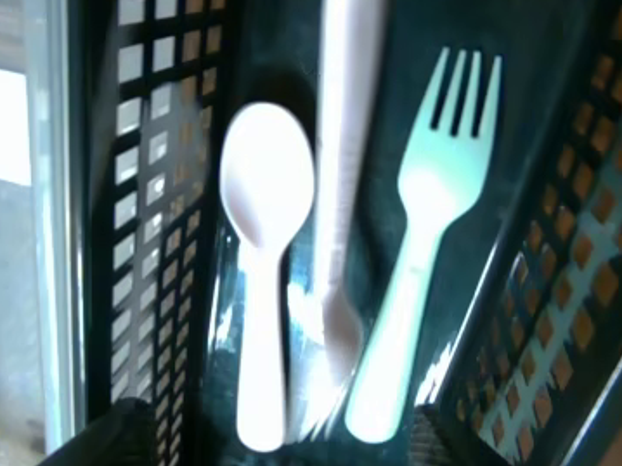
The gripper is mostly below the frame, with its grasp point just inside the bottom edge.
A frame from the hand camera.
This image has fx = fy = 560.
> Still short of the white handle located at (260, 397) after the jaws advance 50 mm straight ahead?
yes
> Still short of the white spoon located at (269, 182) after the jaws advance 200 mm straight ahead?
no
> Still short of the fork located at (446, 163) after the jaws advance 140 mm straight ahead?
no
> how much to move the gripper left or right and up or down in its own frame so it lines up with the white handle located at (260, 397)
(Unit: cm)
Shift 0.9 cm left and 8.6 cm down.
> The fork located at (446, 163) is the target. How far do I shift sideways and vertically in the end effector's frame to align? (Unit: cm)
It's 5.0 cm right and 2.0 cm up in the gripper's frame.
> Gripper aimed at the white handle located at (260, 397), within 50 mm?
no
